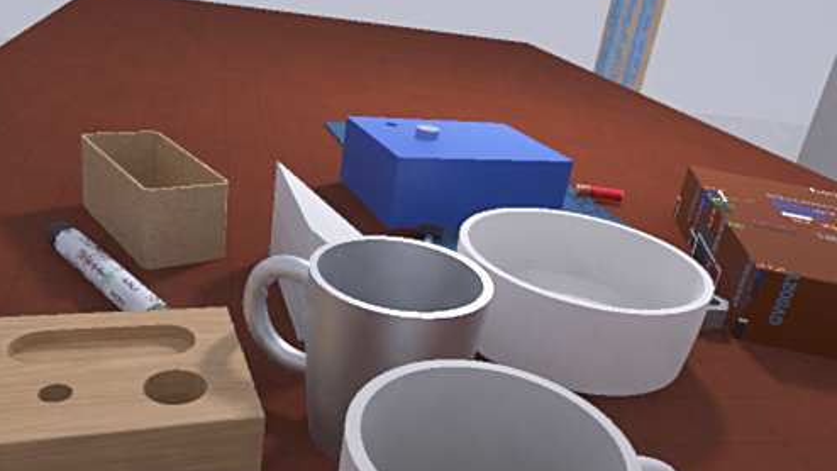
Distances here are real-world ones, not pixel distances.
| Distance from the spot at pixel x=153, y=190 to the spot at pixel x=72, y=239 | 0.055 metres |
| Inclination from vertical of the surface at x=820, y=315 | 0° |
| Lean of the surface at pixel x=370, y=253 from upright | 1° |
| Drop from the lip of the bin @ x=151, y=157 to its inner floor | 0.047 metres |
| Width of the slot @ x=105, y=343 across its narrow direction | 0.026 metres |
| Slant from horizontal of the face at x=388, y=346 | 87° |
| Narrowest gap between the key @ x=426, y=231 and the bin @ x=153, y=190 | 0.134 metres |
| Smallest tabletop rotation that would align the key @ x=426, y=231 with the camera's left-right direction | 82° |
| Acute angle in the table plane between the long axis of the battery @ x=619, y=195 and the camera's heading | 86° |
